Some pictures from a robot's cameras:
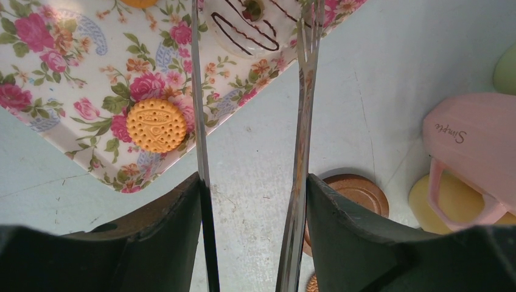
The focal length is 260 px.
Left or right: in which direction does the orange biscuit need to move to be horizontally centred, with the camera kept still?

right

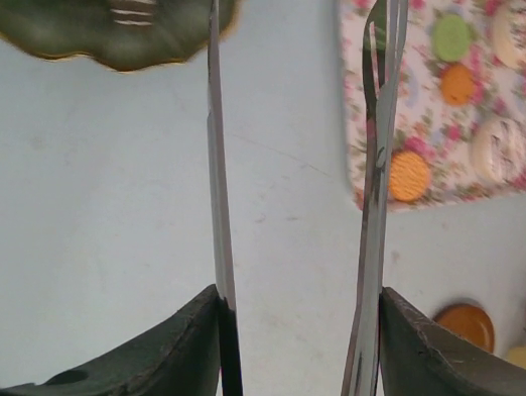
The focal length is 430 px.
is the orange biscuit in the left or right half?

right

